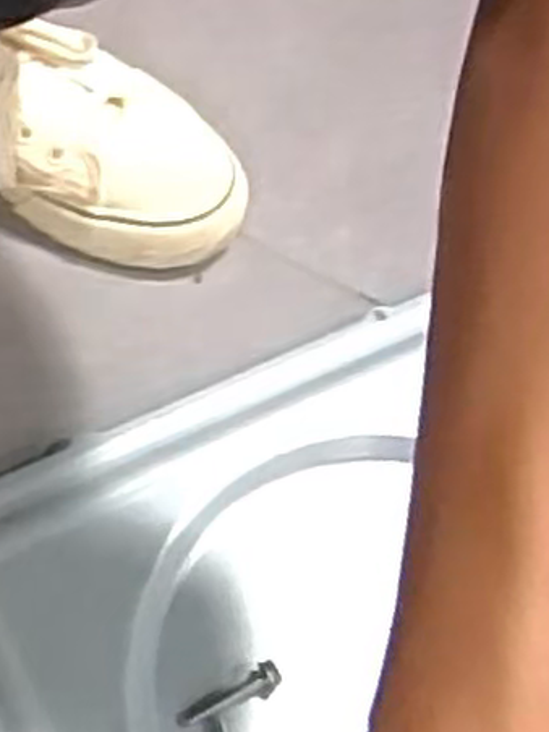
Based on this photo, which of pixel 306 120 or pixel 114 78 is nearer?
pixel 114 78

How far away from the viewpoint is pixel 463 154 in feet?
0.787

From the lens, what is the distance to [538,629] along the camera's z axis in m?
0.196

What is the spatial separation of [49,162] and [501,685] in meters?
0.388

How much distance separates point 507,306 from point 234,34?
0.446 m

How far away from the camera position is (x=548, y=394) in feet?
0.669

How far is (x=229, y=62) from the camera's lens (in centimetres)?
61.2

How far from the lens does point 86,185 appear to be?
533 mm

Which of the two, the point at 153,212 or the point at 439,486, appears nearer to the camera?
the point at 439,486

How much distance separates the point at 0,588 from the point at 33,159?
0.631 feet

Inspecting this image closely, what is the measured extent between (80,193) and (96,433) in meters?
0.115

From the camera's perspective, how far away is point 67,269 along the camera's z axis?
546mm

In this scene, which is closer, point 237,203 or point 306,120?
point 237,203

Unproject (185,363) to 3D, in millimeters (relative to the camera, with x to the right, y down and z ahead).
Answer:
(-40, -1, 530)

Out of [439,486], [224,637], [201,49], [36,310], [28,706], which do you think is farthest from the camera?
[201,49]

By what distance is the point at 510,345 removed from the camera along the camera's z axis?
210mm

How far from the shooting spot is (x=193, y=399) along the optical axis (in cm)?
51.9

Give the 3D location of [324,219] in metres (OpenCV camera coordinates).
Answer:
(0.025, -0.073, 0.587)

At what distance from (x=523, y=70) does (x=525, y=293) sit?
0.045 metres

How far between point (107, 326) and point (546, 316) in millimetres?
345

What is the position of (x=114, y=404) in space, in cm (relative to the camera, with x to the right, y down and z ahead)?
(-7.0, 1.6, 50.8)

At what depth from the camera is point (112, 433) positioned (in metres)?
0.500

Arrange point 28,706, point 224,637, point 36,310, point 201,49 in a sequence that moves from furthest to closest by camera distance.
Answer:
point 201,49 > point 36,310 > point 224,637 > point 28,706
